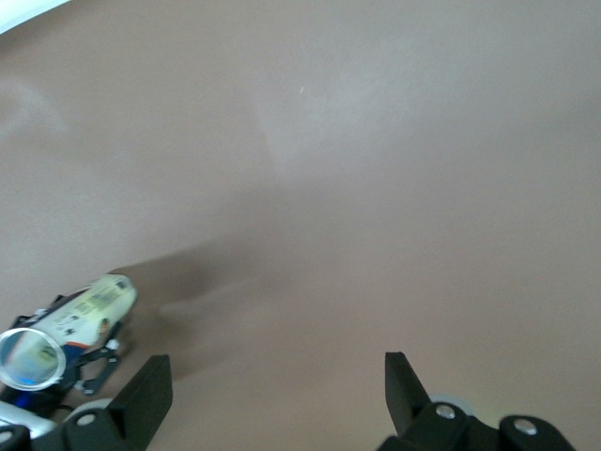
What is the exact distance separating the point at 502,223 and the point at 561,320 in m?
0.21

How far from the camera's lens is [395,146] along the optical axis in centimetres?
56.7

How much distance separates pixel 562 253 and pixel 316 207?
42.4 cm

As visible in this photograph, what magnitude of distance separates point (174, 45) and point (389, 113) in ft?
1.10

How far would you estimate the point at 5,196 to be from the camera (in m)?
0.57

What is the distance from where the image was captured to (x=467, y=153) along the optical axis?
1.875 feet

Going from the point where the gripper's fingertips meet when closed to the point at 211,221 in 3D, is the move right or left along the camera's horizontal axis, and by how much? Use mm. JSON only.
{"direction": "left", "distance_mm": 135}

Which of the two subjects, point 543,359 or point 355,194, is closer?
point 355,194

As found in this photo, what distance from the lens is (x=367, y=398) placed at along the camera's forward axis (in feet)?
2.13

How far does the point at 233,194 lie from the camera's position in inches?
22.69

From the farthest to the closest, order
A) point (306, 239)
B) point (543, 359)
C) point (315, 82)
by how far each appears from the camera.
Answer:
point (543, 359)
point (306, 239)
point (315, 82)

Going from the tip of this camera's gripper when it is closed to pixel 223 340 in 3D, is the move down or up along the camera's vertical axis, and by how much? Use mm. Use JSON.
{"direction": "down", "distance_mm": 135}

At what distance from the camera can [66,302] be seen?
18.37 inches

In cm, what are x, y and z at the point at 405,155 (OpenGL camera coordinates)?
(16.1, 11.2, -57.0)

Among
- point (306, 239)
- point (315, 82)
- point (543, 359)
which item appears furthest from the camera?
point (543, 359)

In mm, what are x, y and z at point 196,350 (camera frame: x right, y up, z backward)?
(-183, -214, -624)

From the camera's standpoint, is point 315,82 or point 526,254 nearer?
point 315,82

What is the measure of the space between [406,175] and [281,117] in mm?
215

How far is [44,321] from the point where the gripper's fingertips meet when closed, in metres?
0.38

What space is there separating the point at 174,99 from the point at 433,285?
51.1 centimetres

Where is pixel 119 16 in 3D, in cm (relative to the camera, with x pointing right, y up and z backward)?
(-26.5, 30.5, -52.2)

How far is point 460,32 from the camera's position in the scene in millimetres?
537

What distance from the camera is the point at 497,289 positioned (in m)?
0.62

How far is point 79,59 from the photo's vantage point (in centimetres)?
53.3

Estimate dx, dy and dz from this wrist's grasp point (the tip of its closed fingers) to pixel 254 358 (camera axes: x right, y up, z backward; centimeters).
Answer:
(-7.2, -16.8, -46.6)

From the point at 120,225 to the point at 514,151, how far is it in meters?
0.64

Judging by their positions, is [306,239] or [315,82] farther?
[306,239]
